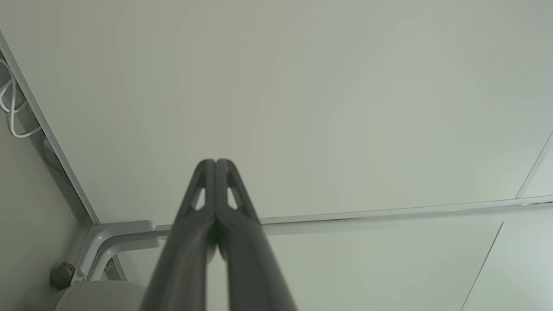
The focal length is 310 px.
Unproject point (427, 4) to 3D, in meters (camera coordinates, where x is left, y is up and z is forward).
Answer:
(-0.272, 0.273, 0.600)

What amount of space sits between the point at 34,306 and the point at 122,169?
37.9 cm

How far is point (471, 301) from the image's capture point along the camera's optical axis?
3.923 feet

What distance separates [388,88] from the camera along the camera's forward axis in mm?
694

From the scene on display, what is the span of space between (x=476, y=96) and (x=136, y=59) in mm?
717

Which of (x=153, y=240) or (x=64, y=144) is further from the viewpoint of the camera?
(x=153, y=240)

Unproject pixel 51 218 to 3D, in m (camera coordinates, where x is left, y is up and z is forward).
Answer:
(0.586, -0.167, 0.736)

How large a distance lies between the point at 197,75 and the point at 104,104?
0.220 meters

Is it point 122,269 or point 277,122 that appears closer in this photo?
point 277,122

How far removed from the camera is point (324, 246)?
98.6 cm

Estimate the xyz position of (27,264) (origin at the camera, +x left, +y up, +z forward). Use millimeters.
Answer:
(570, -254, 635)

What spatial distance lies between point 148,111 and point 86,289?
409 mm

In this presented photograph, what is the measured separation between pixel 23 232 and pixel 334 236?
81.5cm

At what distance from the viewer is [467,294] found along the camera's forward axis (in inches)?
46.35

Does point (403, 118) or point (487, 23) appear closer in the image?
point (487, 23)

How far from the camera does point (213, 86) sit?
63.9 centimetres

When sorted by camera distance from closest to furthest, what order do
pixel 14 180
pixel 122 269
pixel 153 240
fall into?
pixel 14 180, pixel 153 240, pixel 122 269

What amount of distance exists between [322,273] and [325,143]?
0.507 meters

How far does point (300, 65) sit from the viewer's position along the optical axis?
25.08 inches

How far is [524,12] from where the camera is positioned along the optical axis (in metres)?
0.631

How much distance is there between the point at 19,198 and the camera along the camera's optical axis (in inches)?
24.67

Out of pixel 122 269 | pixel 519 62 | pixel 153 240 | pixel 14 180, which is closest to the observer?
pixel 14 180

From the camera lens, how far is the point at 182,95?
2.101ft
